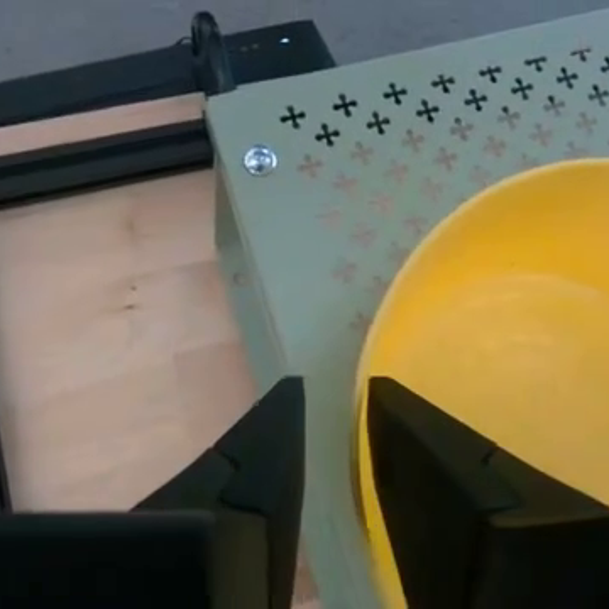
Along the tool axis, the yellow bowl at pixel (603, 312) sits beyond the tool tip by 4.1 cm.
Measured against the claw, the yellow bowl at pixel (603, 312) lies right.
